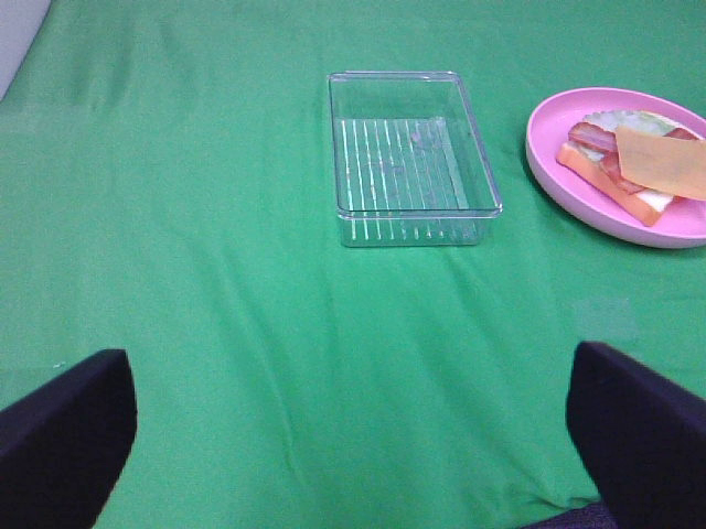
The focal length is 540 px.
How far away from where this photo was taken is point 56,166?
0.498m

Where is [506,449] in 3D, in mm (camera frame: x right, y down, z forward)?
(103, 138, 361)

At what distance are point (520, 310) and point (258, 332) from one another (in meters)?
0.204

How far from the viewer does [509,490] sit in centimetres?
34.5

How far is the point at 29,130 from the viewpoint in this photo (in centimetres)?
52.6

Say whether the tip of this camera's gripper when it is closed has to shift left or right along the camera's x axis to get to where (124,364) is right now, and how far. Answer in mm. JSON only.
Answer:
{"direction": "left", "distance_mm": 48}

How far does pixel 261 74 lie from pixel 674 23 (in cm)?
56.5

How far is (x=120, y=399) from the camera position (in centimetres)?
11.3

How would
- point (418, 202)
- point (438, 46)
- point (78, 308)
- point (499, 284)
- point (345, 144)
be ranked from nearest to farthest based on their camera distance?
point (78, 308) → point (499, 284) → point (418, 202) → point (345, 144) → point (438, 46)

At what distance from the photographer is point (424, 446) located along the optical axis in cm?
35.8

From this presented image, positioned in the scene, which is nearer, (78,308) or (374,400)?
(374,400)

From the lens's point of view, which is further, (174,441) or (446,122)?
(446,122)

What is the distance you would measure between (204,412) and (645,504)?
31.4cm

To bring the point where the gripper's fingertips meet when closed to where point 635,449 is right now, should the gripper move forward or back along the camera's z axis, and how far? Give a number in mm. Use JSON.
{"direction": "back", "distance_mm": 23}

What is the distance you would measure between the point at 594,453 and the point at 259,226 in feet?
1.261

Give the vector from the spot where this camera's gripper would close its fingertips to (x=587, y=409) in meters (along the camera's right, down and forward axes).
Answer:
(0.049, 0.003, -0.007)

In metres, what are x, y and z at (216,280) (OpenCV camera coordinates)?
(-0.106, 0.032, 0.431)

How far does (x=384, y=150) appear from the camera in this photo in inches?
21.36

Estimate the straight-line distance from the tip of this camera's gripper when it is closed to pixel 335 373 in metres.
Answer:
0.274

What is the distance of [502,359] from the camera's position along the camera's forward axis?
403 millimetres

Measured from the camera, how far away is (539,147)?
546 millimetres

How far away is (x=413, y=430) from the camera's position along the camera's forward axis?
36.5cm

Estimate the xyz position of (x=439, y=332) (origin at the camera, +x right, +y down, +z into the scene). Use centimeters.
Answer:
(6.7, 7.0, 41.4)

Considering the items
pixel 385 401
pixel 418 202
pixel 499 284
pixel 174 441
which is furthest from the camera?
pixel 418 202

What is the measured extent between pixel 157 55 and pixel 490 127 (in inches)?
14.93

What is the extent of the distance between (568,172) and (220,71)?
0.386 meters

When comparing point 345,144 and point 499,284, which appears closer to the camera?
point 499,284
